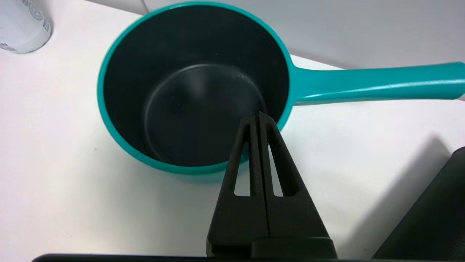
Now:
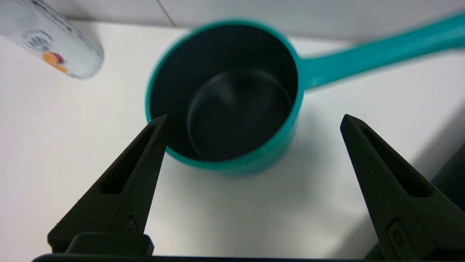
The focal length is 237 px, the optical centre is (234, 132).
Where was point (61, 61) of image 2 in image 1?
out of view
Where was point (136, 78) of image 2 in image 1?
[92, 63]
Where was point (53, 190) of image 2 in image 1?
out of view
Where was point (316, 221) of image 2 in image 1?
hidden
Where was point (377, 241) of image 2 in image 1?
out of view
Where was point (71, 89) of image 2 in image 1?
[0, 63]
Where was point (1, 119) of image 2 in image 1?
out of view
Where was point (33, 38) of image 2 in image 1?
out of view
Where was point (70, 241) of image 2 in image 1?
on the gripper
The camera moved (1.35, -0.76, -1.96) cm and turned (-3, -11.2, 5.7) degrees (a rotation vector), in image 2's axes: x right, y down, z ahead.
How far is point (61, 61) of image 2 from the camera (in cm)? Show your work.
Match in image 1: out of view, so can't triangulate
Depth ≈ 25.6 cm
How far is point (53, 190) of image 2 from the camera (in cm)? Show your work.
Match in image 1: out of view, so can't triangulate
Depth ≈ 25.5 cm
